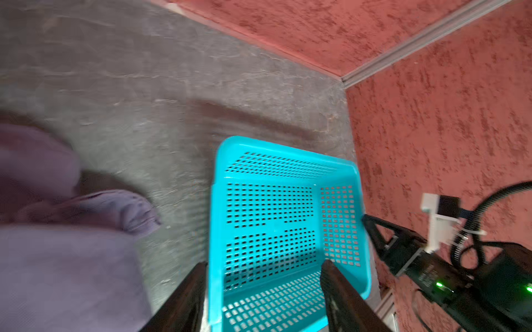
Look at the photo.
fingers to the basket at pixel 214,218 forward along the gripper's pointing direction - 4.1 in
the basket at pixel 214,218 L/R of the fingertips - Left
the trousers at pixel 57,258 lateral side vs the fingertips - Left
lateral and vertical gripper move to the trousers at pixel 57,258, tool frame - Left 6.2 in / down 1.4 in
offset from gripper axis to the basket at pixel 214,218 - Left 2.2 in / down 2.4 in
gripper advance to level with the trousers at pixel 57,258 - 1.4 in
